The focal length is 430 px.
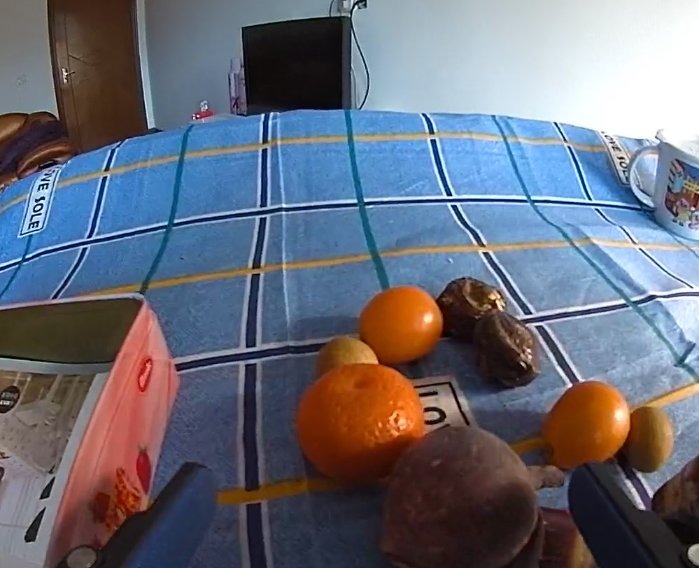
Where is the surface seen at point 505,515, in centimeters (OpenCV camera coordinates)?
(4.2, 6.2, 9.7)

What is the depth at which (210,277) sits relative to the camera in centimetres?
26.8

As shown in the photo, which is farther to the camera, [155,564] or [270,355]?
[270,355]

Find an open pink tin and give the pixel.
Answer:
(12, 419)

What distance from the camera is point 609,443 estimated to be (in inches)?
5.27

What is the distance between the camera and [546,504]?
0.13 metres

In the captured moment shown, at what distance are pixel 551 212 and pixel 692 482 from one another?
30.2cm

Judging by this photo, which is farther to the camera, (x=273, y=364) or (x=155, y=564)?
(x=273, y=364)

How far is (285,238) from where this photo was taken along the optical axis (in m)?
0.31

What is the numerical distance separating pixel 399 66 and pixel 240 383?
1549mm

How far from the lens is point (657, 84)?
32.14 inches

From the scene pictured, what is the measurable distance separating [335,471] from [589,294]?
0.664ft

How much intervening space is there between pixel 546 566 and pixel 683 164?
39.3cm

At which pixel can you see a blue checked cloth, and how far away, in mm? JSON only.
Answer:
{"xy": [334, 202], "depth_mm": 343}

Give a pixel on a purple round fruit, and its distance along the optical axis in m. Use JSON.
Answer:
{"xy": [460, 504], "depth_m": 0.100}

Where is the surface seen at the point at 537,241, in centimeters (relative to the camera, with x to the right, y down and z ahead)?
(14.1, -3.5, 30.2)

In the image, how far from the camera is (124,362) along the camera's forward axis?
0.14 metres

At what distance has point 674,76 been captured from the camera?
2.515ft

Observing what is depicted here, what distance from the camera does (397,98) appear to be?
1.53 meters
